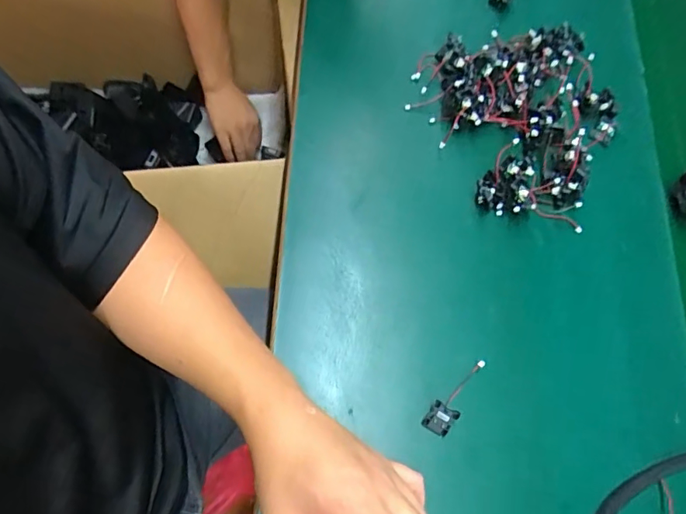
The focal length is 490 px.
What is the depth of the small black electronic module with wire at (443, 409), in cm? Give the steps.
Opposite edges: (481, 359), (431, 433)
Real span ≈ 7.1 cm
Span in the image = √((481 − 431)² + (433 − 359)²) = 89 px
Distance = focal length × real span / span in the image = 490 × 7.1 / 89 = 39.1 cm
